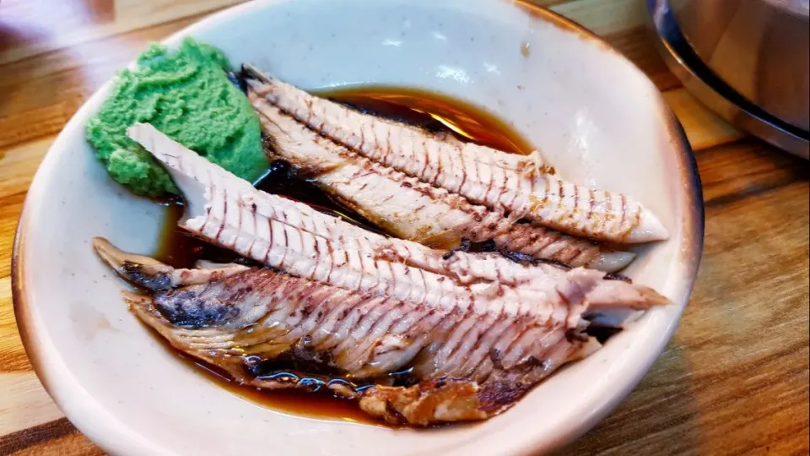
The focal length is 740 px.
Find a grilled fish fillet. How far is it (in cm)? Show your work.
Position in the image: (368, 335)
Opposite edges: (132, 310), (663, 301)
Span in the image = √((663 − 132)² + (310 − 301)²) = 531 px
Physical span ≈ 8.6 cm
Depth = focal length × physical span ÷ span in the image = 740 × 8.6 ÷ 531 = 12.0 cm
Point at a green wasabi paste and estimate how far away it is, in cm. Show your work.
Position in the image: (178, 115)
Opposite edges: (87, 127), (252, 110)
Span in the image = √((252 − 87)² + (127 − 110)²) = 166 px
Physical span ≈ 3.1 cm
Depth = focal length × physical span ÷ span in the image = 740 × 3.1 ÷ 166 = 13.8 cm
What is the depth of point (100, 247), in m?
0.128
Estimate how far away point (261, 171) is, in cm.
14.7
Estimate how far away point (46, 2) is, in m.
0.185
